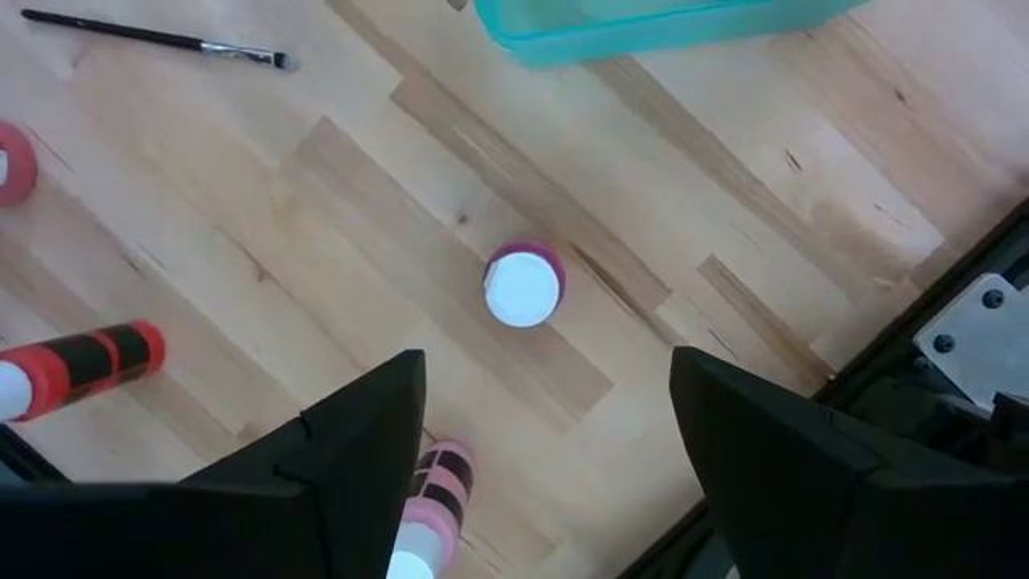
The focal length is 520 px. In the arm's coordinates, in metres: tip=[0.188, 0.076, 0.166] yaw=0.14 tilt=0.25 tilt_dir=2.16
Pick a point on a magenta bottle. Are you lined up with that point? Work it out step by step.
Magenta bottle: at (521, 285)
Where the gripper would land: (568, 279)
Error right in the image ≈ -0.017 m
Error up in the image ≈ 0.008 m
Image right, in the arm's axes = (cos(yaw), sin(yaw)) = (cos(0.14), sin(0.14)) = (0.990, 0.140)
Image up, in the arm's axes = (-sin(yaw), cos(yaw)) = (-0.140, 0.990)
Move = error right * image right + error up * image up = -0.017 * (0.990, 0.140) + 0.008 * (-0.140, 0.990) = (-0.018, 0.006) m
Goal = tip + move = (0.188, 0.076) + (-0.018, 0.006) = (0.170, 0.082) m
Length of the move = sqrt((-0.018)^2 + 0.006^2) = 0.019 m
Lined up (within 0.02 m)? 0.019 < 0.02, so yes
